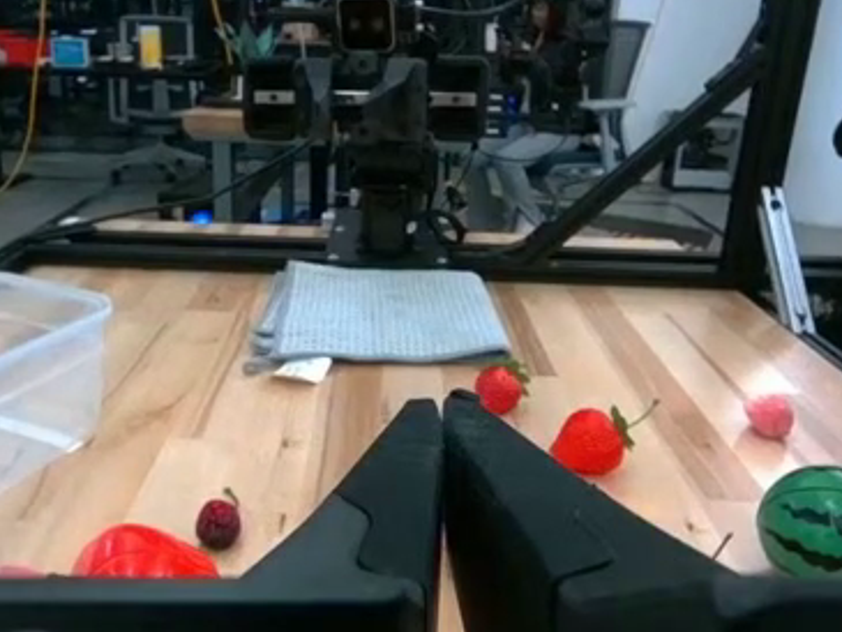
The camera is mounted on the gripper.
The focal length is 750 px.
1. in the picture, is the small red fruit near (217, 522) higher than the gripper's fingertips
No.
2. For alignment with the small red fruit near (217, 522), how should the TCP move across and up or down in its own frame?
To center the small red fruit near (217, 522) on the tool axis, the gripper moves 8.6 cm to the left and 17.4 cm down.
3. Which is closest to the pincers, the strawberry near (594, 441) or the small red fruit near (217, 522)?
Out of the strawberry near (594, 441) and the small red fruit near (217, 522), the TCP is closer to the small red fruit.
